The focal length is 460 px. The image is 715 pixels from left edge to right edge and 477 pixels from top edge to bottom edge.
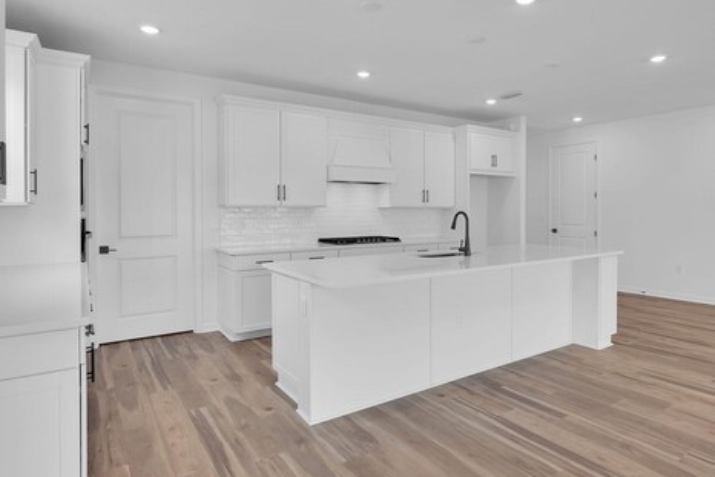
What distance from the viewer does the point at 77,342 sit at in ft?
5.96

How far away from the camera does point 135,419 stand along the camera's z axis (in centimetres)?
305

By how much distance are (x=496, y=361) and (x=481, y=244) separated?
12.3 ft

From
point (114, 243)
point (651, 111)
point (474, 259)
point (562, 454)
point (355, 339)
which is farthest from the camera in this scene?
point (651, 111)

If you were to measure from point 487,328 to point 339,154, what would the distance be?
271 cm

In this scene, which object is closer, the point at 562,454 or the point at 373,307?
the point at 562,454

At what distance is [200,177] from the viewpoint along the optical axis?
16.1 feet

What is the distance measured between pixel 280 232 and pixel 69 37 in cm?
258

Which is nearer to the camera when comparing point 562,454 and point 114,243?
point 562,454

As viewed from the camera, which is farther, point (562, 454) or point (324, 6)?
point (324, 6)

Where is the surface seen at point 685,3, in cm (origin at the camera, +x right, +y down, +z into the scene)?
(213, -153, 270)

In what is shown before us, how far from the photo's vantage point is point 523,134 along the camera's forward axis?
659 cm

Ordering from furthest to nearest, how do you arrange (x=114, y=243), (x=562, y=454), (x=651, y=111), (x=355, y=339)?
1. (x=651, y=111)
2. (x=114, y=243)
3. (x=355, y=339)
4. (x=562, y=454)

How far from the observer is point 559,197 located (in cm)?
765

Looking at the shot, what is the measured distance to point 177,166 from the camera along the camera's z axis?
189 inches

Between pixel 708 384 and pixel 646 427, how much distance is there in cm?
103

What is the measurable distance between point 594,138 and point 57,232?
7.09m

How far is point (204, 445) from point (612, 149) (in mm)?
6819

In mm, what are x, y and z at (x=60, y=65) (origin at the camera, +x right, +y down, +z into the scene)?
(-2034, -1210, 3359)

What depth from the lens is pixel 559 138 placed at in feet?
24.8

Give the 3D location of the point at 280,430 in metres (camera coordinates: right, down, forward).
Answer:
(-0.44, 1.11, 2.82)

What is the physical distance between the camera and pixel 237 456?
8.45ft

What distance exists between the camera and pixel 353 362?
2942 mm
